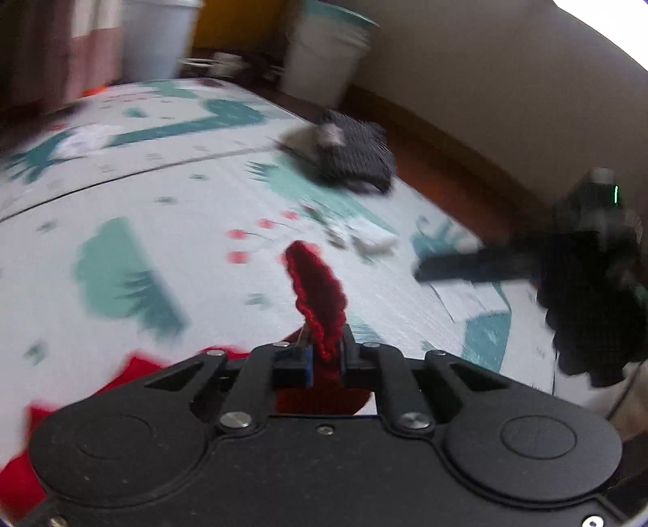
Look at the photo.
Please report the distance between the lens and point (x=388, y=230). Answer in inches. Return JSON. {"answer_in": 21.5}
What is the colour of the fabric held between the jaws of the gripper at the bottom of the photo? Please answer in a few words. Deep red.
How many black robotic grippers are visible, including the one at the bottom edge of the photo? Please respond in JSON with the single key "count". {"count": 2}
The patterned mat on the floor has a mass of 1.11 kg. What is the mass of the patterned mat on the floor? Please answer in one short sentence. The patterned mat has a mass of 1.11 kg.
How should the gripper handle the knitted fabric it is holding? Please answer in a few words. Grip gently, avoiding snags.
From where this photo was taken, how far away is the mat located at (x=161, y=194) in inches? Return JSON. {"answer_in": 15.8}
